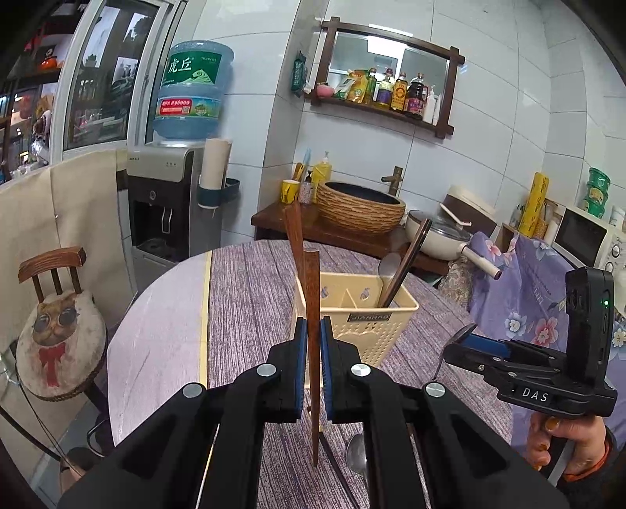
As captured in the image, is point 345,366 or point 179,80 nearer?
point 345,366

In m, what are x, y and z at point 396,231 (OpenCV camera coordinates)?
(0.379, -0.144, 1.043)

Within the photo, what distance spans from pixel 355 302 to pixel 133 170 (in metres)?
0.86

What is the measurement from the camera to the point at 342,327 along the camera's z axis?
247 millimetres

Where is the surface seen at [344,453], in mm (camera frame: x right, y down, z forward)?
(37, 230, 220)

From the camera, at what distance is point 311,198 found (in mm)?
1124

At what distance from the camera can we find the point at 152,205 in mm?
724

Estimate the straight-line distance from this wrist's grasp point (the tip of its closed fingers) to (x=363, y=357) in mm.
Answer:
186

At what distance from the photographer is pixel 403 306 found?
0.947 feet

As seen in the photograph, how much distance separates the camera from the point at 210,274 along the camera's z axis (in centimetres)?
48.7

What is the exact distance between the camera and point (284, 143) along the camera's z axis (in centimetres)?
98.6

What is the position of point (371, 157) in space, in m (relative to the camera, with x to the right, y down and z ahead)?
(0.294, -0.533, 1.107)

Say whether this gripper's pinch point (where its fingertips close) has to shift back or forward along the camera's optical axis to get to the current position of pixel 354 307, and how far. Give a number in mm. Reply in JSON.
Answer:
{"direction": "forward", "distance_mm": 176}

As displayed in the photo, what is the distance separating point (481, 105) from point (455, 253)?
2.930 feet

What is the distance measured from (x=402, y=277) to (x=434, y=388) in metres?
0.24

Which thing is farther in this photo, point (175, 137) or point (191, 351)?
point (175, 137)

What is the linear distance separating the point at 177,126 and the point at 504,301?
55.12 inches

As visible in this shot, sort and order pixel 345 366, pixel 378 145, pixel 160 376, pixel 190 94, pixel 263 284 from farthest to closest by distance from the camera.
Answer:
1. pixel 378 145
2. pixel 190 94
3. pixel 263 284
4. pixel 160 376
5. pixel 345 366

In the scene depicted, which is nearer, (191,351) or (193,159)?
(191,351)

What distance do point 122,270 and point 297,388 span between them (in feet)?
3.49

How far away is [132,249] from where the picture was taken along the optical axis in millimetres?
788

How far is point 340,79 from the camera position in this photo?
958 mm

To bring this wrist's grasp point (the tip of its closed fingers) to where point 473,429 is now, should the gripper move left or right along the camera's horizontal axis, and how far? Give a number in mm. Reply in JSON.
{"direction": "right", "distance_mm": 46}

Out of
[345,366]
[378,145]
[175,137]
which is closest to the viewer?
[345,366]

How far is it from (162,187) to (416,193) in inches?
45.13

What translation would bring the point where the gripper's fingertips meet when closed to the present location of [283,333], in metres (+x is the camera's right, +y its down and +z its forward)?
(-0.051, 0.084, 0.262)

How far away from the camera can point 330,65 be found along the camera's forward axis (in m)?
0.93
